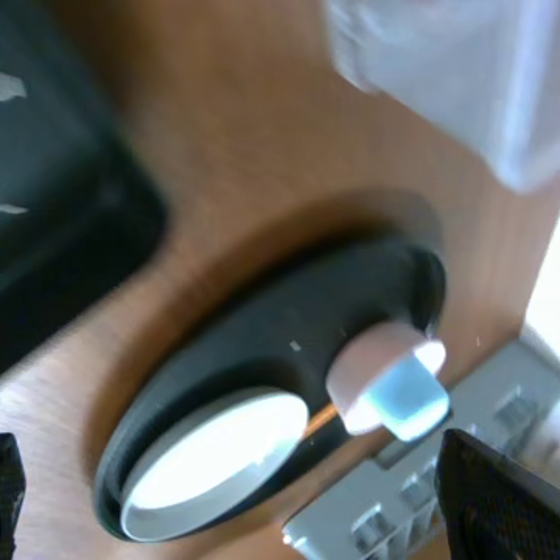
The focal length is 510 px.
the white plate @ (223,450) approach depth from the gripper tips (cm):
27.2
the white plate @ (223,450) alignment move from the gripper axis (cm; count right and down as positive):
[-1.0, 26.6]
